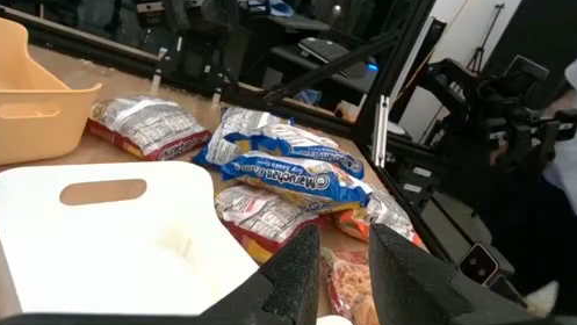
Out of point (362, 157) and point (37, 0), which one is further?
point (37, 0)

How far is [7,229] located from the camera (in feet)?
0.705

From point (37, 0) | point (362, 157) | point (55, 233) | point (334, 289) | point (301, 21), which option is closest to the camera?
point (55, 233)

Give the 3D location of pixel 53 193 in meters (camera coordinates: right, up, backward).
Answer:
(-0.144, -0.019, -0.236)

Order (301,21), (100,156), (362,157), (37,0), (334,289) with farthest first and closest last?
(37,0)
(301,21)
(362,157)
(100,156)
(334,289)

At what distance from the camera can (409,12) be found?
2.184 ft

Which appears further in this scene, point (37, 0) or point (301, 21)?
point (37, 0)

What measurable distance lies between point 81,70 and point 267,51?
612mm

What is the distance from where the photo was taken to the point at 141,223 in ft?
0.942

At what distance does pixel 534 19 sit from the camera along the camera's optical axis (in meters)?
2.677

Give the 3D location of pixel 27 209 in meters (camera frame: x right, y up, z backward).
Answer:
(-0.154, -0.028, -0.227)

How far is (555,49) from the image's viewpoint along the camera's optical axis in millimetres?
2500

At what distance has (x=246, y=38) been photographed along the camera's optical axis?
112.1 cm

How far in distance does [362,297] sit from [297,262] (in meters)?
0.247

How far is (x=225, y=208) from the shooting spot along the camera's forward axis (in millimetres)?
337

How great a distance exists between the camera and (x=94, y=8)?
2.996m

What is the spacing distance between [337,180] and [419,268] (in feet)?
0.935

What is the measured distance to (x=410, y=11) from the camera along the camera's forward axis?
66.4cm

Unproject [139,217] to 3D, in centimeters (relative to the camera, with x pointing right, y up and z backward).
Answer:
(-11.1, -4.1, -28.6)

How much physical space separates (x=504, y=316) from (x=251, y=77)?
1174mm

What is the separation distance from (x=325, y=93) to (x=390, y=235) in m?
1.044

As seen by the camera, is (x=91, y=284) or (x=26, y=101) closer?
(x=91, y=284)

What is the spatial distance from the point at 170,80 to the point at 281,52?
0.489 m
